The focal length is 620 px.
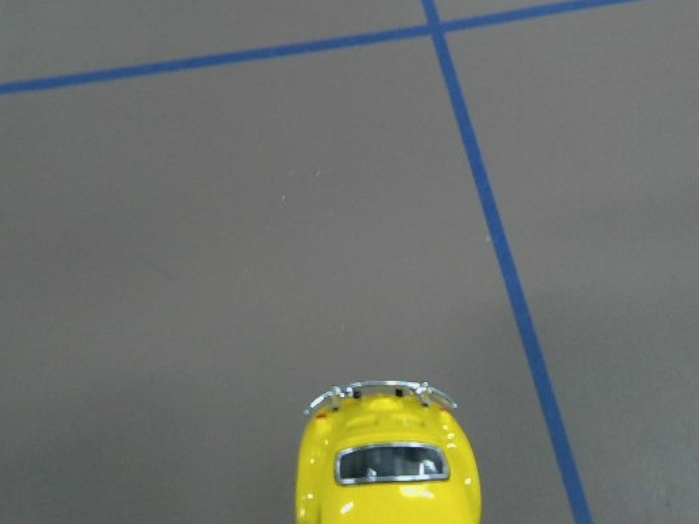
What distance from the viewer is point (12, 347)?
0.40 meters

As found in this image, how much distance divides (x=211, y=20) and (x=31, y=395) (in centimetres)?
29.8

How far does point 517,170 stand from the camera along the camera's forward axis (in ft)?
1.45

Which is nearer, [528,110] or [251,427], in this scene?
[251,427]

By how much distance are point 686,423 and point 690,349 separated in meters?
0.05

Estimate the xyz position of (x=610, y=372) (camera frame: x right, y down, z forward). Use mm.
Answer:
(165, 70, 400)

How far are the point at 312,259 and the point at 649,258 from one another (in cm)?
22.8

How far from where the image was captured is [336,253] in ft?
1.38

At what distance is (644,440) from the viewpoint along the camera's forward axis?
38.8cm

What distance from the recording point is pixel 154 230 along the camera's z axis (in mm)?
423

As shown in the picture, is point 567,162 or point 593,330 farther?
point 567,162

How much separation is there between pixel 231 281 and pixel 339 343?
83 millimetres

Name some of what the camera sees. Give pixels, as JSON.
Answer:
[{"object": "car", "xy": [393, 496]}]

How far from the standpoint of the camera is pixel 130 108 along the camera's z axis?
0.45 meters

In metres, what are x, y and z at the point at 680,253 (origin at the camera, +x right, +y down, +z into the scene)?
(0.225, -0.006, 0.425)

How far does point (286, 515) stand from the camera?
0.37m

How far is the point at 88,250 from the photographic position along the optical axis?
41.8 cm

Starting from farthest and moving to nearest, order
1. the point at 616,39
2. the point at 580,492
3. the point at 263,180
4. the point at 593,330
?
the point at 616,39
the point at 263,180
the point at 593,330
the point at 580,492
